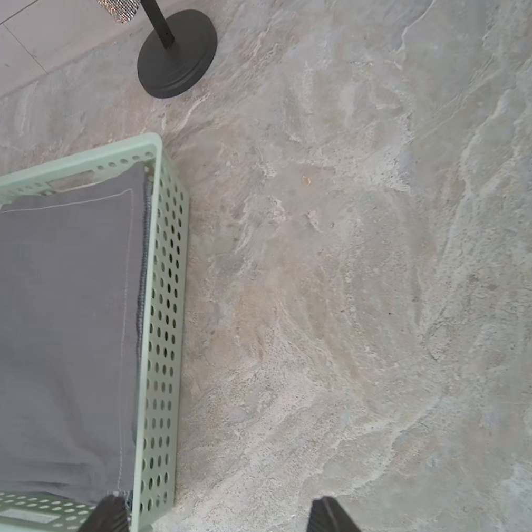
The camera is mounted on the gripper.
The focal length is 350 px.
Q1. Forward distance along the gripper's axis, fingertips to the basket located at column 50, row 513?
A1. 14.5 cm

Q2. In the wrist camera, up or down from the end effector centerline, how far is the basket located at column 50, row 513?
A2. Down: 21.5 cm

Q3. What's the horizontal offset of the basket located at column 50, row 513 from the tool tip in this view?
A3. Left: 15.5 cm

